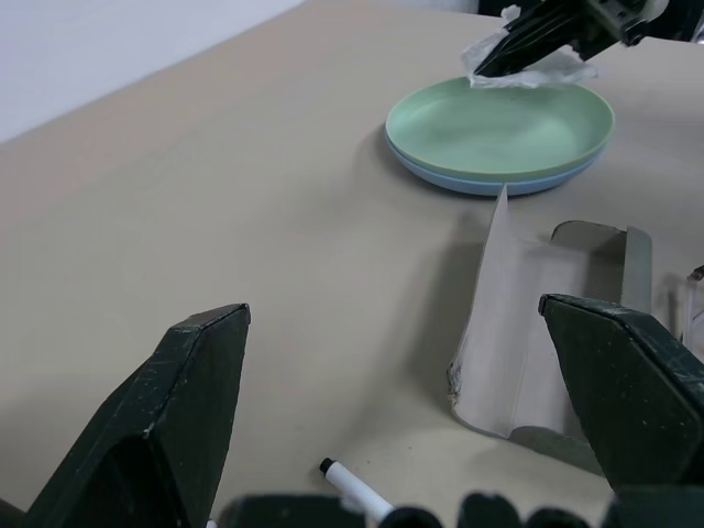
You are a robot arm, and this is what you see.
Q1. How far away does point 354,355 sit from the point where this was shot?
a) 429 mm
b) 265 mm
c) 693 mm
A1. b

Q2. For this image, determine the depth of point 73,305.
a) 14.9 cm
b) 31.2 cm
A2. b

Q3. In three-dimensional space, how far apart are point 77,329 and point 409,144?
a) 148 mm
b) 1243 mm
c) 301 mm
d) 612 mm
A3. c

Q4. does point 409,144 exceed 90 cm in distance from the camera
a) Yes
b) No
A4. b

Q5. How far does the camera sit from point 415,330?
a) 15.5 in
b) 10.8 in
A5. b

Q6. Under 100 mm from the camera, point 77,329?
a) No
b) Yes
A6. a

